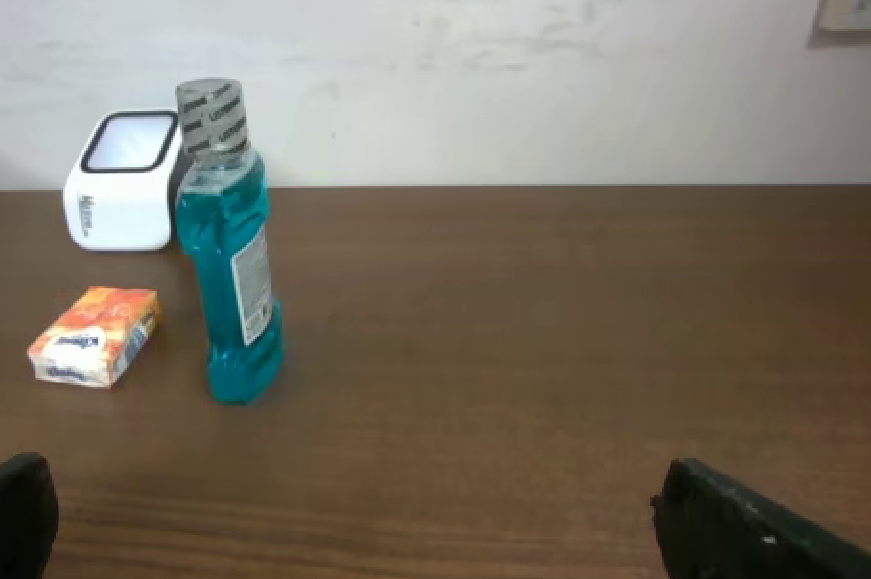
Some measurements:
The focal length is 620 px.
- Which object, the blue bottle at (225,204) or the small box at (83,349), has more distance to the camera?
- The small box
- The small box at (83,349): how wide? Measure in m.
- 0.08 m
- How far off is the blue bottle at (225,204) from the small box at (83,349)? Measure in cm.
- 15 cm
